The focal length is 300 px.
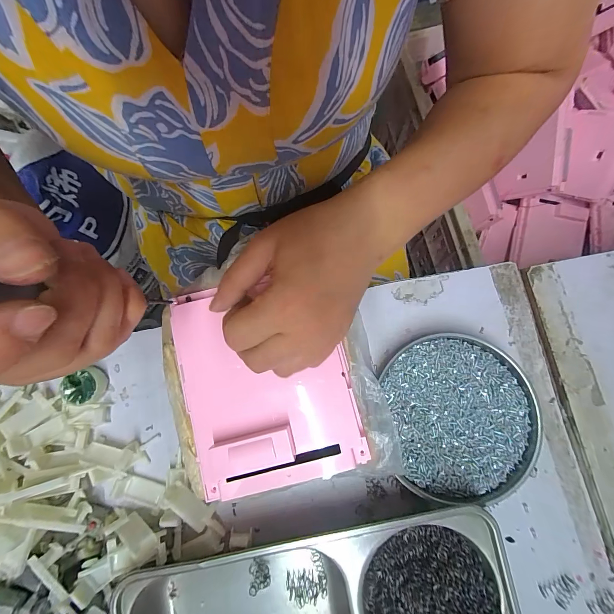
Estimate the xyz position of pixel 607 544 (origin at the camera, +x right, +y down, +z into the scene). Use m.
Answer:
(0.250, 0.198, 0.251)

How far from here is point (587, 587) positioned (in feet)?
0.81

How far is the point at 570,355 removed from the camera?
27.4 cm

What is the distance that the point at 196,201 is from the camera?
293mm

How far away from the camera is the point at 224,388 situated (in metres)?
0.23

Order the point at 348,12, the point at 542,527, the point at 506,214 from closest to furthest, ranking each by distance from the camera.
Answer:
the point at 348,12 < the point at 542,527 < the point at 506,214

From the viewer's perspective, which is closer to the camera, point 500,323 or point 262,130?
point 262,130

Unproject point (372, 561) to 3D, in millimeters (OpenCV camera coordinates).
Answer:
(48, 186, 221)

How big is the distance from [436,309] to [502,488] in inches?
6.17

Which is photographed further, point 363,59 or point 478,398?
point 478,398

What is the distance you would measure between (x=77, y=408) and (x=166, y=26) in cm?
30.2

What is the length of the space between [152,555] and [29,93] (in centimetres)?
31.7

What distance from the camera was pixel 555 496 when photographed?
26.2 cm

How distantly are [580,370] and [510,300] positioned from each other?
0.274 ft

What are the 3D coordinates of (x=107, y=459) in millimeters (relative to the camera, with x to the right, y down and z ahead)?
(-170, 131, 258)

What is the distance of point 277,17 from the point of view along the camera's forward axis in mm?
146

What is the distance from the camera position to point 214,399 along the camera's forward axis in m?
0.23

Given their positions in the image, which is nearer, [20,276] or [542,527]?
[20,276]

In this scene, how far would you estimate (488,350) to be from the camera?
270 millimetres

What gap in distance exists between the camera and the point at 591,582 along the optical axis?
249 millimetres

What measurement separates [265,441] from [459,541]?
0.17 meters

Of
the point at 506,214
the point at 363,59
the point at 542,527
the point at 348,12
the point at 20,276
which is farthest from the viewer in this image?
the point at 506,214

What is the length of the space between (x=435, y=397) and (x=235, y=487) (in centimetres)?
18.1
